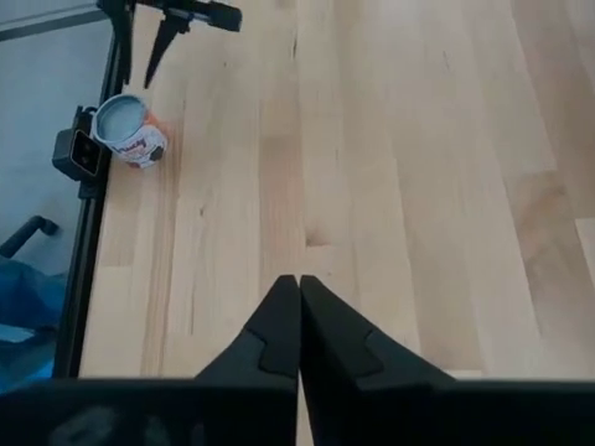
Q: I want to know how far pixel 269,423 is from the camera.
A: It's about 0.035 m away.
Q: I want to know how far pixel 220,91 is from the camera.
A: It's about 0.483 m away.
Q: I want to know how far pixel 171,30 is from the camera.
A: It's about 0.379 m away.
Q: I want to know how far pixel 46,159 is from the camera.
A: It's about 1.523 m away.
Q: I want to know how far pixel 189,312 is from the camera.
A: It's about 0.395 m away.
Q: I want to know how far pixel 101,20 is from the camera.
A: It's about 1.773 m away.
